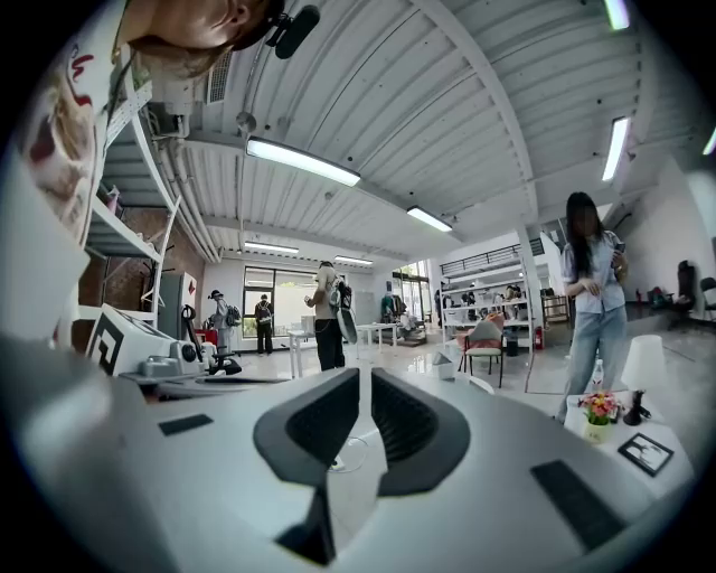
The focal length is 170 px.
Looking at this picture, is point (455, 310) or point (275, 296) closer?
point (455, 310)

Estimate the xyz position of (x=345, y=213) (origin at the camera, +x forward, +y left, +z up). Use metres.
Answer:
(3.073, 0.356, 1.386)

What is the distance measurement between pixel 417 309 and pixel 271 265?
17.691 ft

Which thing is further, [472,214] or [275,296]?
[275,296]

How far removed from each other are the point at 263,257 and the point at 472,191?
556.3cm

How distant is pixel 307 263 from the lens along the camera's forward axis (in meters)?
5.564

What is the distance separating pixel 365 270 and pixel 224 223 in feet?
15.042

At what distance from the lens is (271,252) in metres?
4.720

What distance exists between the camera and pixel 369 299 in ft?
20.428

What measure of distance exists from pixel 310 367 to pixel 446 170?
4168 mm

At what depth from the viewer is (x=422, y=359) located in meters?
3.291

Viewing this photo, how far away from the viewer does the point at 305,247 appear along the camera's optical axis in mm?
4570

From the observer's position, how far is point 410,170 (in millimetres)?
2055

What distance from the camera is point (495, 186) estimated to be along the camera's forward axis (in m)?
2.161

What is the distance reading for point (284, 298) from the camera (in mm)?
5196

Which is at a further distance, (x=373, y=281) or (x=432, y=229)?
(x=373, y=281)

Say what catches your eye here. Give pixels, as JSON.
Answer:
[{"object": "flower pot", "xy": [597, 409]}]

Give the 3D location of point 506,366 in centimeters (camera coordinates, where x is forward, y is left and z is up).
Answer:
(209.0, -229.7, -130.7)
